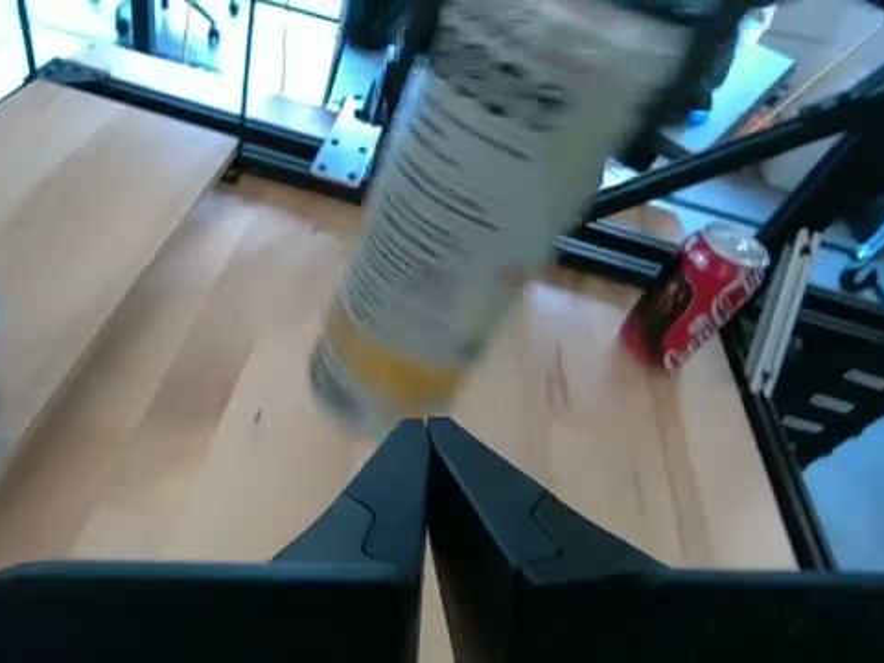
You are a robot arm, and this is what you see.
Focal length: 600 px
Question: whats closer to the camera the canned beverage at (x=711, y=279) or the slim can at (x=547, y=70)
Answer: The slim can

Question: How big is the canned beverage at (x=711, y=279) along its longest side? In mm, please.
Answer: About 127 mm

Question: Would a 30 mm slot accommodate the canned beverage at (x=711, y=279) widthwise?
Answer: No

